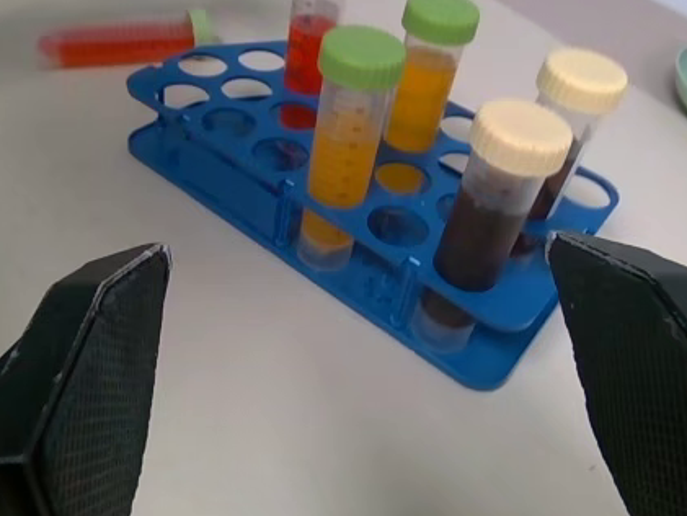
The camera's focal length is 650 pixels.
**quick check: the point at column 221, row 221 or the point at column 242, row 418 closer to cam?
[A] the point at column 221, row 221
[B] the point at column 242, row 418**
B

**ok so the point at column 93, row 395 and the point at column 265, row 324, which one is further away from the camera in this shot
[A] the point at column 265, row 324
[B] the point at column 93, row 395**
A

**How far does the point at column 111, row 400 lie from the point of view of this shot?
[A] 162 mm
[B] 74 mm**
B

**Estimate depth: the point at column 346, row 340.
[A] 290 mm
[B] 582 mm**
A

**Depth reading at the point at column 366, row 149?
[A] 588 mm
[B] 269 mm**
B

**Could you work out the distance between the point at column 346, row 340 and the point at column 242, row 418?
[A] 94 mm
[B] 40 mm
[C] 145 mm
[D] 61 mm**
D

